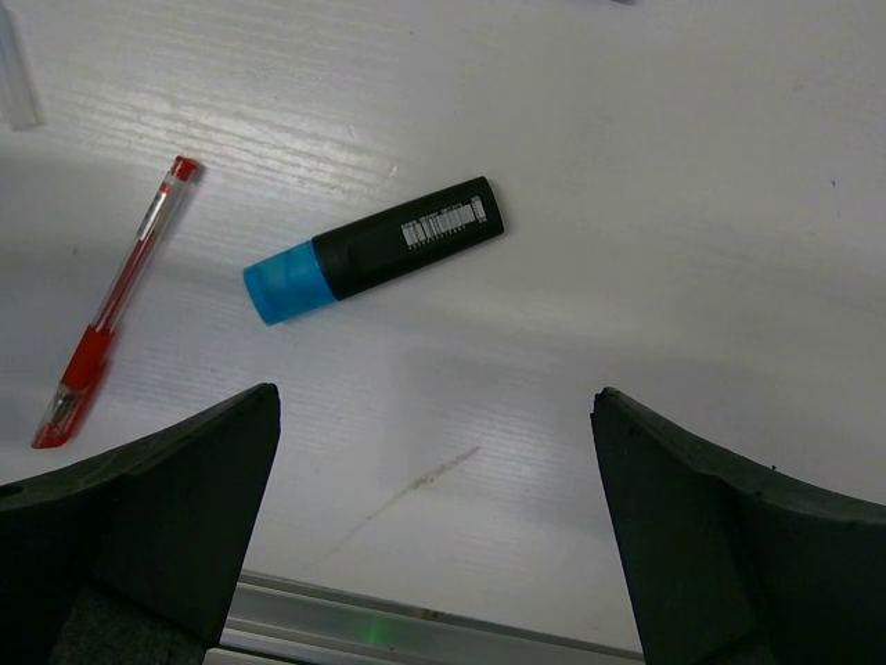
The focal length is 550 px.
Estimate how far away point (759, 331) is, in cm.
22.7
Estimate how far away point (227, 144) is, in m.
0.220
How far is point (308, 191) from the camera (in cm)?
22.2
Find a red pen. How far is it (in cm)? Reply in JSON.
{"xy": [78, 384], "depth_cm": 23.7}
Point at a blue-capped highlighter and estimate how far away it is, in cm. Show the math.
Pixel: (349, 259)
Edge pixels: (252, 298), (495, 201)
Size in the image = sqrt((495 - 252)^2 + (298 - 201)^2) = 262 px
Actual size: about 10.4 cm
Distance = focal length * actual size / size in the image = 550 * 10.4 / 262 = 21.8 cm
